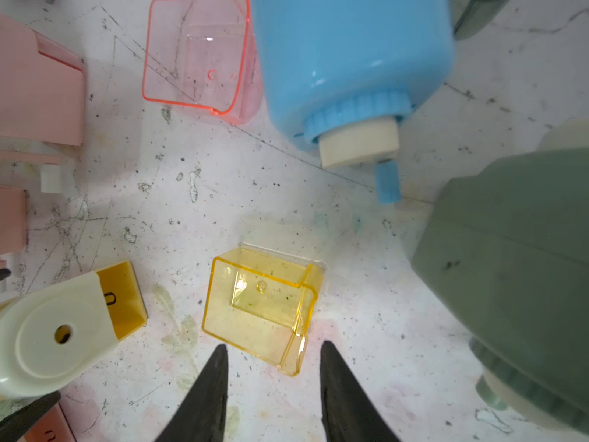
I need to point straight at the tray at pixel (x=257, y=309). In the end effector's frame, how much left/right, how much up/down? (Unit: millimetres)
Left by 10 millimetres, down by 39 millimetres

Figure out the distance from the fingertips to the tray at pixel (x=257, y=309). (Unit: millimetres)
72 millimetres

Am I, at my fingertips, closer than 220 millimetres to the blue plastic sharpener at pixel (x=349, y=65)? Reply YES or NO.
YES

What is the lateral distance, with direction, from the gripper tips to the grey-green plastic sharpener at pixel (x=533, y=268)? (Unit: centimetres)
Right by 6.7 centimetres

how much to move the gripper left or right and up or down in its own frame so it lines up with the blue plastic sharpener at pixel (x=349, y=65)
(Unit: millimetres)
Right by 19 millimetres, up by 92 millimetres

